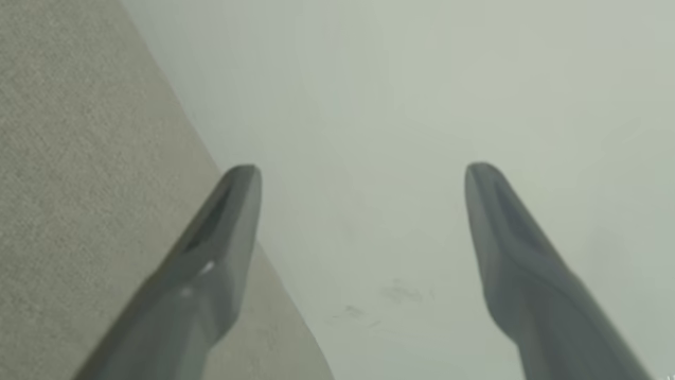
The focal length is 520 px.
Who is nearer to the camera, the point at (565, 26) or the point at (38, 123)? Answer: point at (38, 123)
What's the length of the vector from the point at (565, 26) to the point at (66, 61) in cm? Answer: 55.8
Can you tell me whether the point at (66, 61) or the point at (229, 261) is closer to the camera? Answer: point at (229, 261)
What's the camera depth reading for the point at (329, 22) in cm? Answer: 59.4
